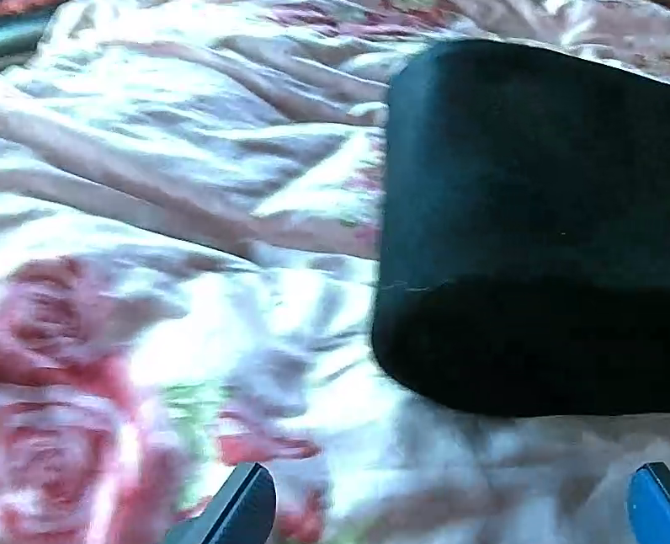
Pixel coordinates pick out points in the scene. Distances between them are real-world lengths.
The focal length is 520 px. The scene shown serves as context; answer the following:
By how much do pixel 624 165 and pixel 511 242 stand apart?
109 millimetres

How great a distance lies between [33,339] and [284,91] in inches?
9.70

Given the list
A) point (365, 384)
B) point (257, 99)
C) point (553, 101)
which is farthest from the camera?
point (257, 99)

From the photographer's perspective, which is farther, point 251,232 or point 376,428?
point 251,232

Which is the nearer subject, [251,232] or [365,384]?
[365,384]

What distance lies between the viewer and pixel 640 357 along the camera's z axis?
0.13 metres

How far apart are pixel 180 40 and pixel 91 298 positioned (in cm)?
28.2

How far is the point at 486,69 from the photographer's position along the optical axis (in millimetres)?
251

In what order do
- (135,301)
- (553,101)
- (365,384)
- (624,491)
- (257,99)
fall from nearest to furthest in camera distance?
(624,491) < (365,384) < (135,301) < (553,101) < (257,99)

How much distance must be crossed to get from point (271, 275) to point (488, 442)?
11.9 cm

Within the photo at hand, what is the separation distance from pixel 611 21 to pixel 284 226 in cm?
56.4

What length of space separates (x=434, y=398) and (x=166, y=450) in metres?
0.09

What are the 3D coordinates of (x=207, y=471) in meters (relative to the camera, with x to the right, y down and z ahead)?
(-0.040, 0.057, 0.143)

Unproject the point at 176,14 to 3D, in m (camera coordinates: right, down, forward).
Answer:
(-0.168, -0.252, 0.452)

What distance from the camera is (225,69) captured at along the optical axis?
362mm

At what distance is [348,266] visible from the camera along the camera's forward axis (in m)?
0.23

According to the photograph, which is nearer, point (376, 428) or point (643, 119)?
point (376, 428)

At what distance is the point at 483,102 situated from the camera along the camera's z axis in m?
0.22

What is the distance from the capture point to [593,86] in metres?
0.25

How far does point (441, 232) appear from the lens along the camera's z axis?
143 millimetres

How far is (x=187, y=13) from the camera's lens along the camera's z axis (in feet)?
1.50

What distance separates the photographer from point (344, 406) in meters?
0.16

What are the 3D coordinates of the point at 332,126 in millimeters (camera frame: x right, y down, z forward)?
(-5, -96, 335)
